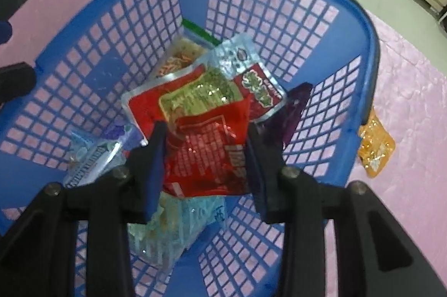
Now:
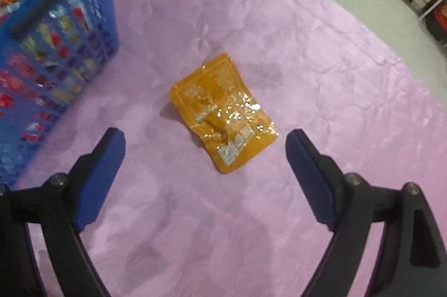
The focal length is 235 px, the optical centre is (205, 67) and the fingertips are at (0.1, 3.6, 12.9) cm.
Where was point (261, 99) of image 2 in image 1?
[383, 122]
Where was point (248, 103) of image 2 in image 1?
[378, 126]
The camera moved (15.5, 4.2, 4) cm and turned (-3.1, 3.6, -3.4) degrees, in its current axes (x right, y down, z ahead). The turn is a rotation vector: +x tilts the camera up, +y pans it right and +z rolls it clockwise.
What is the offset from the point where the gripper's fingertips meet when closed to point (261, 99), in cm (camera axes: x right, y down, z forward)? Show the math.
Match in image 1: (383, 122)
Lens distortion: too large to triangulate
Depth by eye ≈ 20.2 cm
Right of the camera = (x − centre x) × depth / focal length = (261 − 205) × 20.2 / 235 = 4.8 cm
Down from the camera = (y − centre y) × depth / focal length = (99 − 67) × 20.2 / 235 = 2.8 cm
From the fingertips = (right, down, depth) − fingertips = (4.8, 2.8, 20.2) − (0.1, 3.6, 12.9) = (4.7, -0.8, 7.3) cm
Would the fingertips close on that exact spot? no
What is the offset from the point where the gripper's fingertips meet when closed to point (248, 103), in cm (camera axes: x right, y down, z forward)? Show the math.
Match in image 1: (378, 126)
Lens distortion: too large to triangulate
Depth by eye ≈ 19.4 cm
Right of the camera = (x − centre x) × depth / focal length = (248 − 205) × 19.4 / 235 = 3.5 cm
Down from the camera = (y − centre y) × depth / focal length = (103 − 67) × 19.4 / 235 = 3.0 cm
From the fingertips = (right, down, depth) − fingertips = (3.5, 3.0, 19.4) − (0.1, 3.6, 12.9) = (3.4, -0.6, 6.5) cm
Would the fingertips close on that exact spot? no
